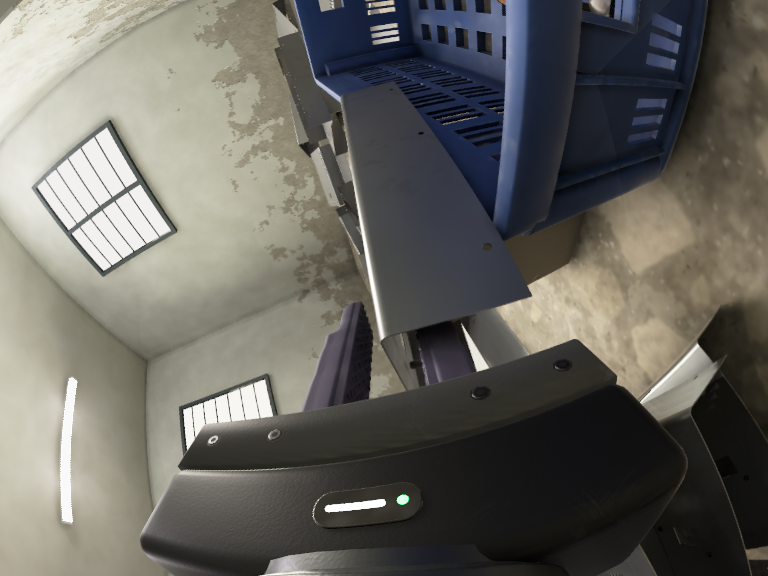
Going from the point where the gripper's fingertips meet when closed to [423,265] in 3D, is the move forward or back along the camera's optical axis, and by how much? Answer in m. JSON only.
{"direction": "back", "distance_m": 0.064}

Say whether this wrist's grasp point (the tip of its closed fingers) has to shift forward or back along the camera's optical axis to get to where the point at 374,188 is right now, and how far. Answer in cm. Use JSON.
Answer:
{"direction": "back", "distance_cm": 2.7}

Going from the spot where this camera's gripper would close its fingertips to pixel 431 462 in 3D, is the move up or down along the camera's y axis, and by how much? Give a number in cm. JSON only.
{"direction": "down", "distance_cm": 1.7}

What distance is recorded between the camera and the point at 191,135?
1.635m

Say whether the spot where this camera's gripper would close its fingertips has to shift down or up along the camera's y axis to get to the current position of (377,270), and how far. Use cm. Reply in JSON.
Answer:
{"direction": "up", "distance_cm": 2.2}

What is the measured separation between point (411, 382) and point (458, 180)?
128 mm

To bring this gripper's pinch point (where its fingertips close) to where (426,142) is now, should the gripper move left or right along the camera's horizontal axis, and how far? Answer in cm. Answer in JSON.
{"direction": "right", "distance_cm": 2.3}

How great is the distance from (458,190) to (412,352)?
196 mm

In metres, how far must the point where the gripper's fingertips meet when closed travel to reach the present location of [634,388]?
0.294

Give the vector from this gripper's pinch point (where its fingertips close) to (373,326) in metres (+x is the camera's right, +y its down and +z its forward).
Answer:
(-0.095, 0.323, 2.540)

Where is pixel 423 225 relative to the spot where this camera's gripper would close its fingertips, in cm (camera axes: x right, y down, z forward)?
(1.4, -4.2, -5.1)

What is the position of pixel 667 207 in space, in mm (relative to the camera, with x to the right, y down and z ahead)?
(215, -61, 162)

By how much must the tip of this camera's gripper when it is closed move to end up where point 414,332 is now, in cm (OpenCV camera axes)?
(2.8, 3.1, 13.3)

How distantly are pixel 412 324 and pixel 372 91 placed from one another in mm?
251

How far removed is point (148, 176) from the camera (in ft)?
5.461

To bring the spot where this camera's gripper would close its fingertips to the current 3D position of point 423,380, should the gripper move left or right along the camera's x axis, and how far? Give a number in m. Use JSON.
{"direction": "right", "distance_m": 0.034}

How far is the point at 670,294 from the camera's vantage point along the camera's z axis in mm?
183

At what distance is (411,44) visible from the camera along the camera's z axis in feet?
1.201

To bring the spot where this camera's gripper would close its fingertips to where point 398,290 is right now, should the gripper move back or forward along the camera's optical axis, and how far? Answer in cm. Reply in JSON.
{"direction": "back", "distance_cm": 6.8}

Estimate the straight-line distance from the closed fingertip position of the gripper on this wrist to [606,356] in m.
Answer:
0.279
